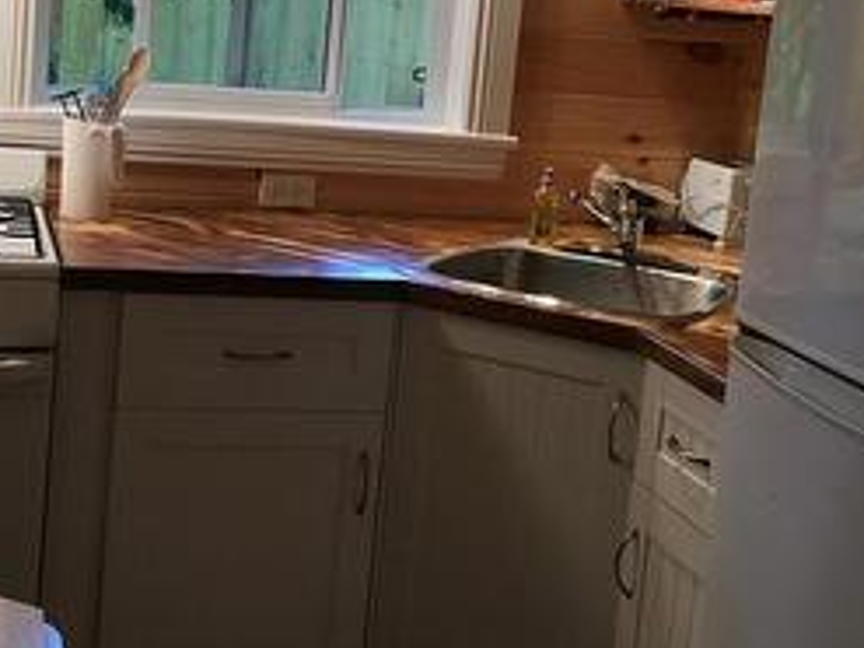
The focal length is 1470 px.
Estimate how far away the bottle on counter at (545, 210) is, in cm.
288.7
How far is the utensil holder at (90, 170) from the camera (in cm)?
270.1
